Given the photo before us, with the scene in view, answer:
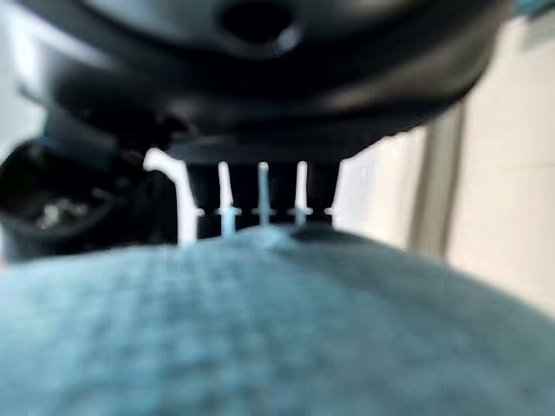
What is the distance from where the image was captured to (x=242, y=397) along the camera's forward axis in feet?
0.137

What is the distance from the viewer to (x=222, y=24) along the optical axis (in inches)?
1.65

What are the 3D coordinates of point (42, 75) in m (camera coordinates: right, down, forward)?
(-0.045, -0.027, 0.050)

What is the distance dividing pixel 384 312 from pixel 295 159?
0.172 feet

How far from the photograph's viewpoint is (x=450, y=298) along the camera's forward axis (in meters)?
0.067

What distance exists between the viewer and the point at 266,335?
2.06 inches

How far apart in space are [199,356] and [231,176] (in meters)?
0.084

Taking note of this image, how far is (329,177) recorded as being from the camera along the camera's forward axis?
11.8 cm

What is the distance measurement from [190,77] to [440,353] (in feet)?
0.235

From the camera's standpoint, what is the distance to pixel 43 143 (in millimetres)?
73

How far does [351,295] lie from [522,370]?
33 mm

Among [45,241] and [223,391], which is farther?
[45,241]

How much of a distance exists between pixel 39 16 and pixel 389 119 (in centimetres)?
6.7

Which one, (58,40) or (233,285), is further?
(233,285)

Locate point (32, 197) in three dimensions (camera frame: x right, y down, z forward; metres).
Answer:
(-0.072, -0.006, 0.077)

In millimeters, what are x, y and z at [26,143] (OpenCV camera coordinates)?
(-80, -24, 84)

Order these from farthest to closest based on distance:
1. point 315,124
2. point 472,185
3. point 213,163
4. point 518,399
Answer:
point 472,185
point 213,163
point 315,124
point 518,399

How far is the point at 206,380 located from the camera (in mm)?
41

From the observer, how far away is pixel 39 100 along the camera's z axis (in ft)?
0.192

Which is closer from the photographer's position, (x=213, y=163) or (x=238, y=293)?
(x=238, y=293)

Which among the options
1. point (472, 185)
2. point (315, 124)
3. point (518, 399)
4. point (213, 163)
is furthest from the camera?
point (472, 185)

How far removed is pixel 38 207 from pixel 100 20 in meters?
0.064

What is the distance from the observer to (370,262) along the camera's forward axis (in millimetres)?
77
